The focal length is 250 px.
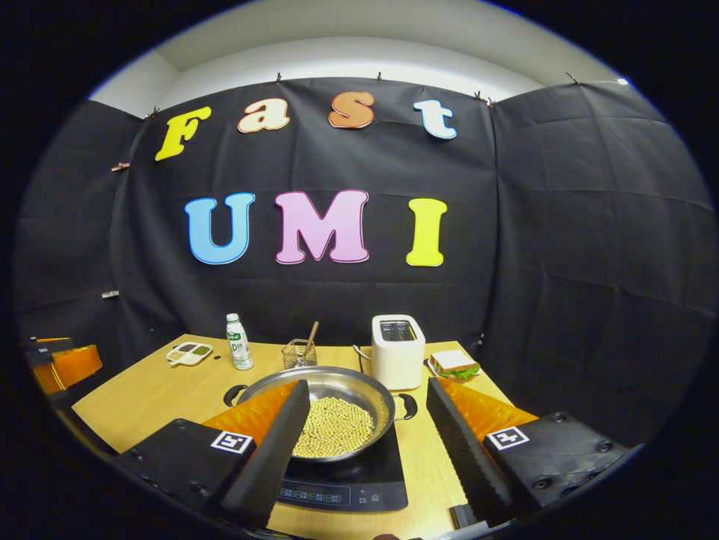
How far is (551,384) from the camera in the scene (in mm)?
644

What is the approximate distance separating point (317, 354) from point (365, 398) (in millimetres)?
400

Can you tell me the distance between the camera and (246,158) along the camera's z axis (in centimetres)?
85.1

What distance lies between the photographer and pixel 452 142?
925 millimetres

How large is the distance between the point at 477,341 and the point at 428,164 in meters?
0.976

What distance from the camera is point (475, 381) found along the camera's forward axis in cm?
53.8

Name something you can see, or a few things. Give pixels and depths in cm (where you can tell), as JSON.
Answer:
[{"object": "plate", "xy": [434, 370], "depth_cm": 61.9}, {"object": "white toaster", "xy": [397, 350], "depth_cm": 52.9}, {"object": "stick", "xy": [313, 332], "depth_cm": 70.0}, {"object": "black induction cooktop", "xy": [365, 476]}, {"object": "sectioned dish", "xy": [189, 352], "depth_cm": 66.8}, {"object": "steel pot", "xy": [344, 391], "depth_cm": 46.2}]

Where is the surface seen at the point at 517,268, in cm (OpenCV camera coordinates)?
(69.3, -1.0, 90.6)

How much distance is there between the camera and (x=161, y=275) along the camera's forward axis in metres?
0.790

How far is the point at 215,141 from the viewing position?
0.795 metres

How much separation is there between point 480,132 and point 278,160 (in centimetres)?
98.8

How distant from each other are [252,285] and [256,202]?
38.4 centimetres

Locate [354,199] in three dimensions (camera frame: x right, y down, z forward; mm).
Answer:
(-20, -317, 922)

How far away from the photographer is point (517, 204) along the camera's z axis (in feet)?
2.905

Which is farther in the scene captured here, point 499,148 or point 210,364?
point 499,148

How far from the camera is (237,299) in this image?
936 mm

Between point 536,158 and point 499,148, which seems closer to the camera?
point 536,158

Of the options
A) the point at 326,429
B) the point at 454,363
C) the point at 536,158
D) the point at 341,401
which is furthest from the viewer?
the point at 536,158
